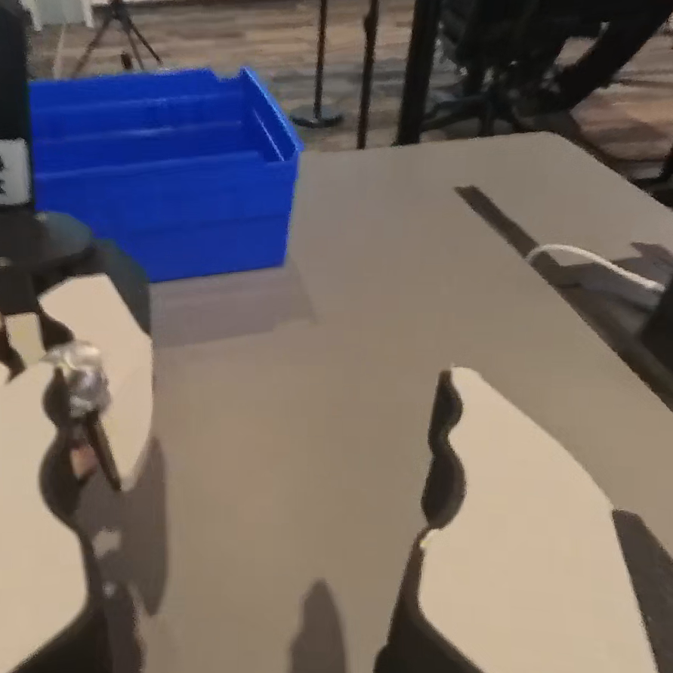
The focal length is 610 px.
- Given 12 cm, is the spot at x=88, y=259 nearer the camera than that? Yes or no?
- No
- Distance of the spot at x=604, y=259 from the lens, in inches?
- 20.8 in.
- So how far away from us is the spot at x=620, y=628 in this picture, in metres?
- I'd estimate 0.073 m.
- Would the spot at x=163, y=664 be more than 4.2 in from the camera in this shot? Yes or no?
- Yes
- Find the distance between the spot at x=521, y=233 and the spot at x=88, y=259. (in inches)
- It comes to 18.0 in.
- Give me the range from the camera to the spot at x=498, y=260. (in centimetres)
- 55.9 cm or so.
